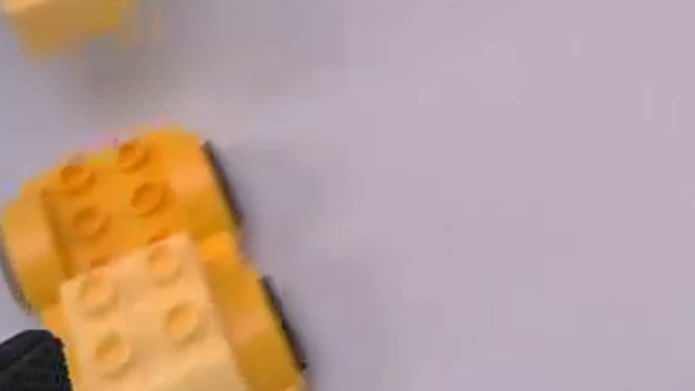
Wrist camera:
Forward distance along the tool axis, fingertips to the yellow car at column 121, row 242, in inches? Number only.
4.0

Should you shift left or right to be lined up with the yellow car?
left

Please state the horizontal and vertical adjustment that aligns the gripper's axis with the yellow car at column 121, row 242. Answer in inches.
left: 3.5, down: 2.3

